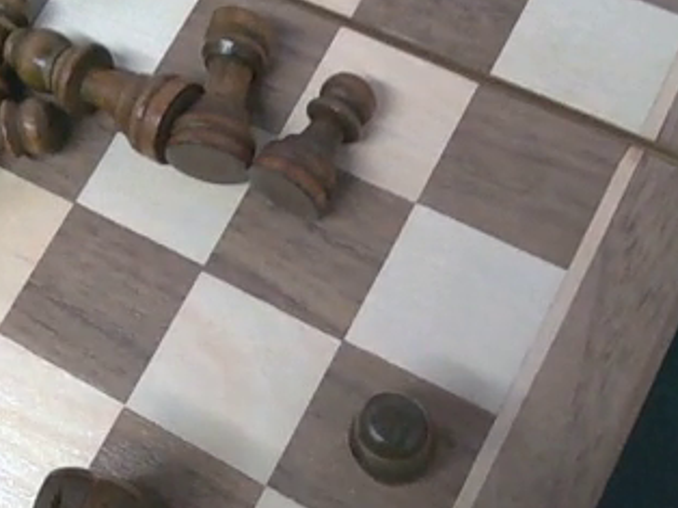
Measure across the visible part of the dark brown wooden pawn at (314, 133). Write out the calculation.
Physical size: about 2.8 cm
Edge pixels: (281, 206), (343, 73)
Apparent size = sqrt((343 - 281)^2 + (206 - 73)^2) = 147 px
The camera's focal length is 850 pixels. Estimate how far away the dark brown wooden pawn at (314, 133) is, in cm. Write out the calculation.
Distance from the camera = focal length * physical size / apparent size = 850 * 2.8 / 147 = 16.2 cm
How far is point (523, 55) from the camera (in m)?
0.17
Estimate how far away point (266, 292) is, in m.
0.16
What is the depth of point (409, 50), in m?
0.17
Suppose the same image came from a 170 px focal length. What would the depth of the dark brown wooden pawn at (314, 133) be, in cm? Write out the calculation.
Distance from the camera = focal length * physical size / apparent size = 170 * 2.8 / 147 = 3.2 cm
